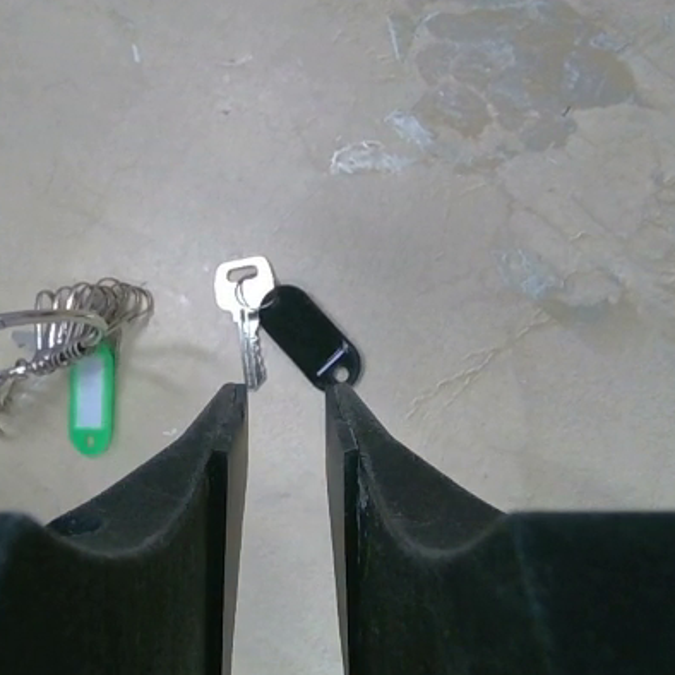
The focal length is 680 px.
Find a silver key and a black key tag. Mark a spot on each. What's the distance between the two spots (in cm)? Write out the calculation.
Silver key: at (242, 281), depth ≈ 27.5 cm
Black key tag: at (292, 317), depth ≈ 26.5 cm
Offset in the image plane ≈ 2.5 cm
Depth offset = 27.5 − 26.5 = 1.0 cm
Distance = √(offset in the image plane² + depth offset²) = √(2.5² + 1.0²) = 2.7 cm
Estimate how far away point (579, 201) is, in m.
0.248
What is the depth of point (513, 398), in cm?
24.6
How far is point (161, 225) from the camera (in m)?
0.287
